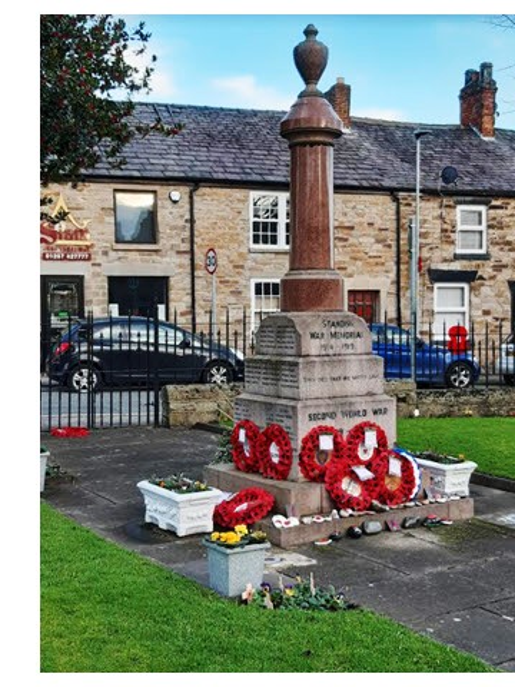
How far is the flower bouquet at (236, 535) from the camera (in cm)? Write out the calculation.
Edges: (206, 542), (264, 532)
Actual size ≈ 38.1 cm
Size in pixels = √((264 − 206)² + (542 − 532)²) = 59 px
Focal length ≈ 920 px
Depth = focal length × actual size ÷ size in pixels = 920 × 38.1 ÷ 59 = 594.1 cm
